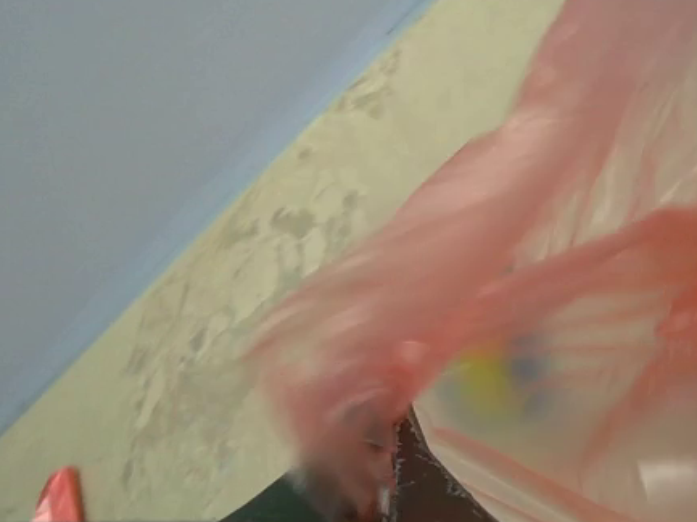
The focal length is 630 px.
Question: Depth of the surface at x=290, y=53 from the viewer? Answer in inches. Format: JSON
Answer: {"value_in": 22.8}

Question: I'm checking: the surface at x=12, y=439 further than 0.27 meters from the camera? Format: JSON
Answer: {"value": true}

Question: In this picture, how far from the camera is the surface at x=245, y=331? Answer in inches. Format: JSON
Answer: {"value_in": 19.9}

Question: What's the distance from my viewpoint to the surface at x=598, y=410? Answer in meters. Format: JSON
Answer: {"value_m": 0.335}

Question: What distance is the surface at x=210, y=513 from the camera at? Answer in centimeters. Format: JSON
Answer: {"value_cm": 44.0}

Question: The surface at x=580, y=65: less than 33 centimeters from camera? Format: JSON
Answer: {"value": false}

